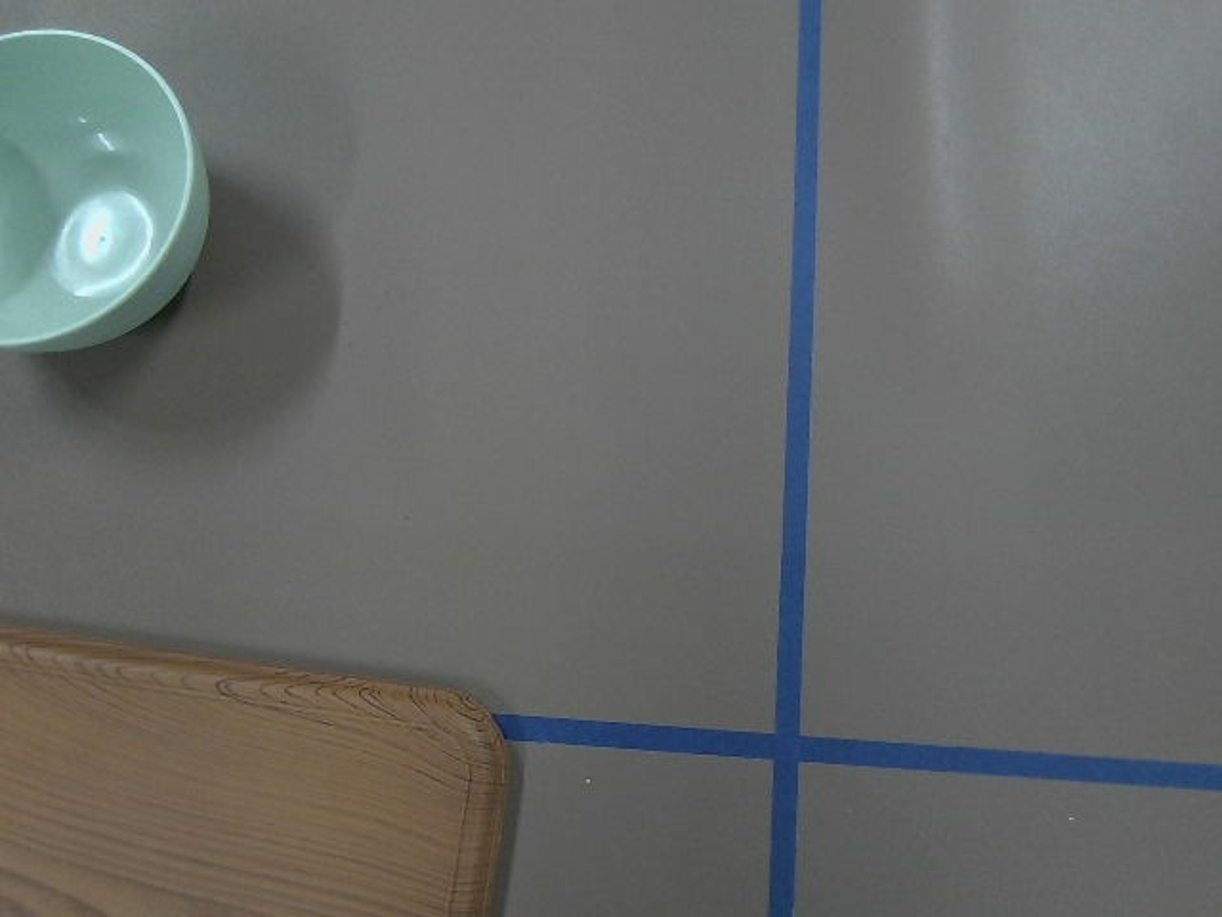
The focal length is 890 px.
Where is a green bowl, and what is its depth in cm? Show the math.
Position in the image: (86, 190)
Endpoints: (105, 39), (105, 342)
Size in the image = 342 - 39 = 303 px
Physical size ~ 12.2 cm
Depth = focal length * physical size / size in the image = 890 * 12.2 / 303 = 35.8 cm
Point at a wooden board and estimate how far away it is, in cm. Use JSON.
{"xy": [230, 784], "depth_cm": 34.7}
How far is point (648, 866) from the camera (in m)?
0.346
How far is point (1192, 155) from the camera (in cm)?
39.9
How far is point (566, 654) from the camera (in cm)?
36.2
